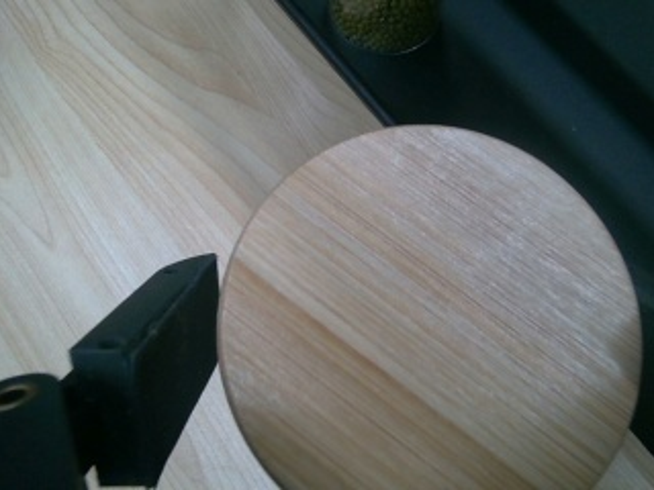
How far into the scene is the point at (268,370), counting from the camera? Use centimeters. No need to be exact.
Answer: 7
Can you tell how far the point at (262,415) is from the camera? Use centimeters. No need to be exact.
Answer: 7
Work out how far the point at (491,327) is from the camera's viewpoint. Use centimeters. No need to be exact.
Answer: 7
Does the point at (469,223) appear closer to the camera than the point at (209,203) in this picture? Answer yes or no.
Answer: Yes
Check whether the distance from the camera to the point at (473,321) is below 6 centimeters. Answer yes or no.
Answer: No
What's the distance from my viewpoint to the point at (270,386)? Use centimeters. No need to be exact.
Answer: 7
